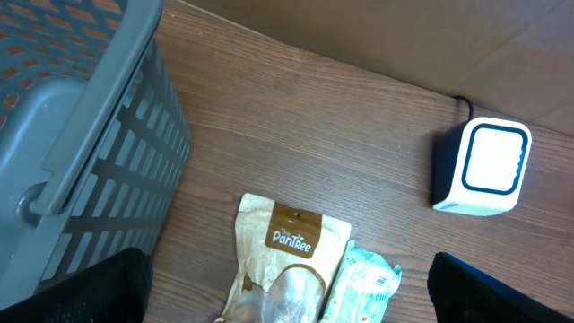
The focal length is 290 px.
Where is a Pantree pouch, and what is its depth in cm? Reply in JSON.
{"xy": [291, 239], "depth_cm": 36.8}
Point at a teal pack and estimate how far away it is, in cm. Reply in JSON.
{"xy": [368, 281], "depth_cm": 37.3}
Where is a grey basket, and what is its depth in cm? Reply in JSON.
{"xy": [96, 135], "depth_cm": 14.9}
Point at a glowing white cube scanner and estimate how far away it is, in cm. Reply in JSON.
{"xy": [482, 152], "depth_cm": 35.9}
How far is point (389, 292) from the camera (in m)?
0.376
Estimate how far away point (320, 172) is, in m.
0.422
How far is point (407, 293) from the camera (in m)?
0.393
